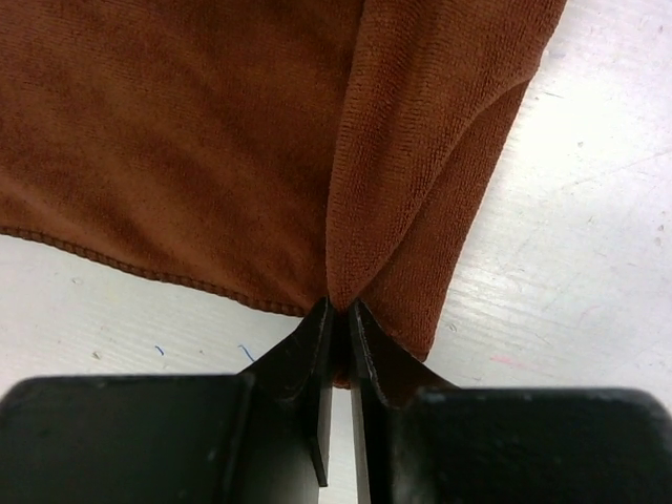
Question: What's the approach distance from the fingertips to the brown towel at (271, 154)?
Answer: 4.5 cm

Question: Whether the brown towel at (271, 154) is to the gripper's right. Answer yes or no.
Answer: No

